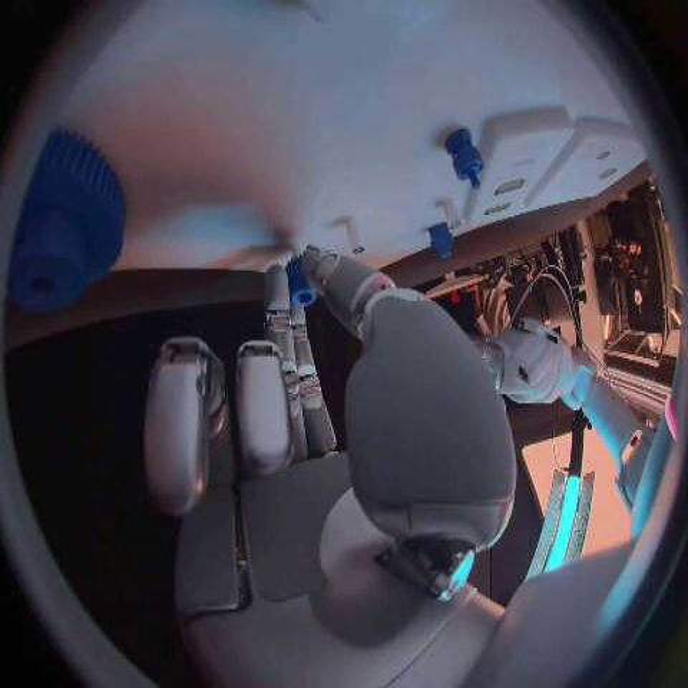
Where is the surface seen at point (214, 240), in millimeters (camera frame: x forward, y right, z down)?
(84, -66, -44)

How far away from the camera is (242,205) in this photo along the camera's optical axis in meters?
0.072

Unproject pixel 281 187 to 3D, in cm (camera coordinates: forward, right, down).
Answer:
(7.1, -2.5, -5.4)

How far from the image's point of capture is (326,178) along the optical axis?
75mm

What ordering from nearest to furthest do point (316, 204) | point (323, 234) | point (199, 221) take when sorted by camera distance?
point (199, 221), point (316, 204), point (323, 234)

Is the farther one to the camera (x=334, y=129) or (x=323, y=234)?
(x=323, y=234)

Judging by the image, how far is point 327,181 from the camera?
3.03 inches

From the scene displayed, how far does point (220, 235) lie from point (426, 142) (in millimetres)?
106

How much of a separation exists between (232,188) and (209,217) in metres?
0.018

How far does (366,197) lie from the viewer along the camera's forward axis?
96mm

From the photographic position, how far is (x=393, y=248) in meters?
0.194

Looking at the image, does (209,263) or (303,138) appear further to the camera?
(209,263)

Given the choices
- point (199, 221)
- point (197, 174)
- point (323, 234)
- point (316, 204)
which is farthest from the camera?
point (323, 234)

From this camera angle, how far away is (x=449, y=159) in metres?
0.073

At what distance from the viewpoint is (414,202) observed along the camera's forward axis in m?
0.111

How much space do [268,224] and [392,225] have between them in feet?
0.310

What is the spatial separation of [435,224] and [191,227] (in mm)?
183

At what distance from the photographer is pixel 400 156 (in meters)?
0.070

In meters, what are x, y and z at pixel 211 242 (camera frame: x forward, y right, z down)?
(0.085, -0.069, -0.043)

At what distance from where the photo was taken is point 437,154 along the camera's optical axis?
0.227ft

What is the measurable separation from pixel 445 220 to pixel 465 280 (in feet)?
4.766

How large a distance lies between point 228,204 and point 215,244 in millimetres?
29

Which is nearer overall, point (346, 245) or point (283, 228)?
point (283, 228)
